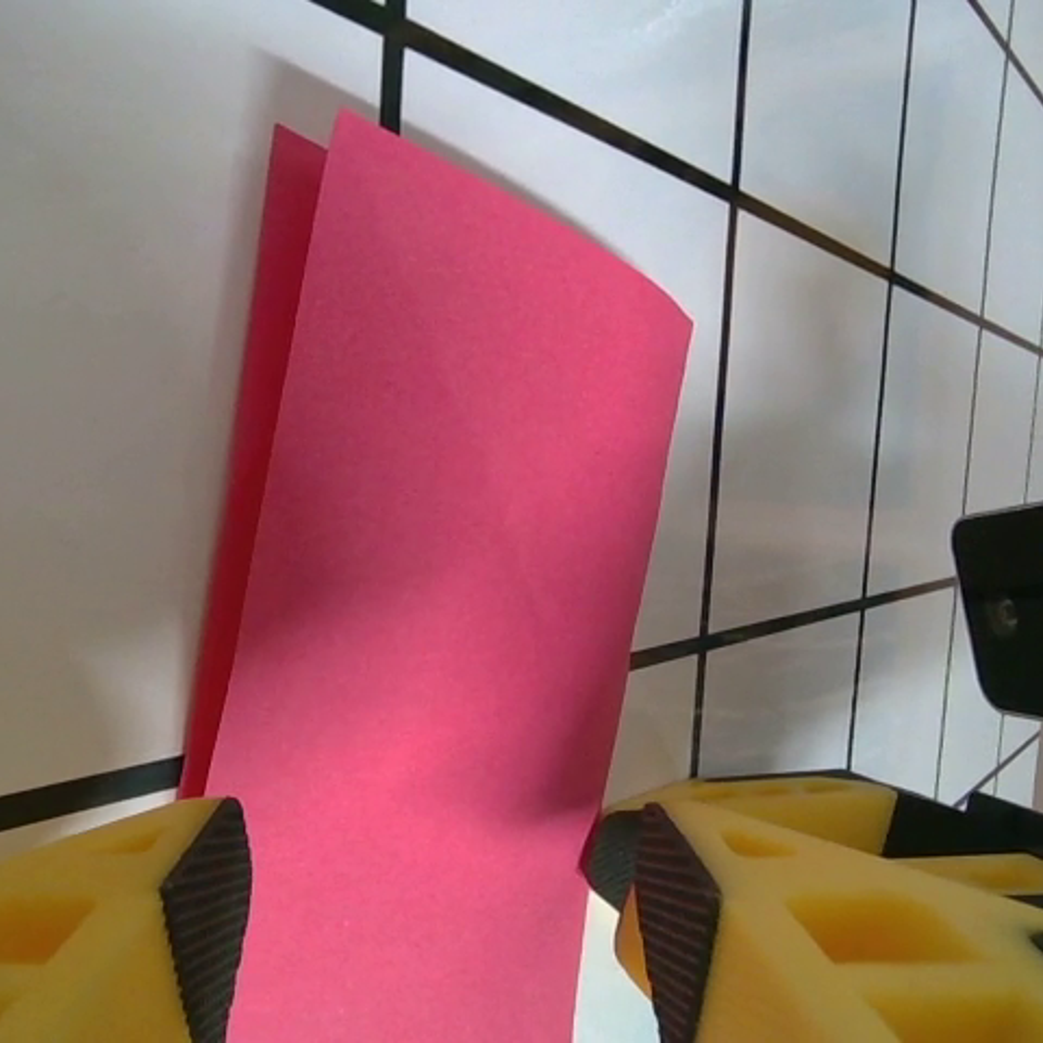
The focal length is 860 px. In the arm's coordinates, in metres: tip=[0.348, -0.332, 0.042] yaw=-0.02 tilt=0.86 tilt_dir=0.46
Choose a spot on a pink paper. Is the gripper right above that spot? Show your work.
Pink paper: pixel (296, 161)
Spot straight below the gripper: (276, 765)
Error right in the image ≈ 0.004 m
Error up in the image ≈ 0.079 m
Image right, in the arm's axes = (cos(yaw), sin(yaw)) = (cos(-0.02), sin(-0.02)) = (1.000, -0.020)
Image up, in the arm's axes = (-sin(yaw), cos(yaw)) = (0.020, 1.000)
Move = error right × image right + error up × image up = 0.004 × (1.000, -0.020) + 0.079 × (0.020, 1.000) = (0.006, 0.079) m
New position = tip + move = (0.348, -0.332) + (0.006, 0.079) = (0.354, -0.253) m
Distance to move = √(0.006² + 0.079²) = 0.079 m
Lined up (within 0.02 m)? 0.079 ≥ 0.02, so no
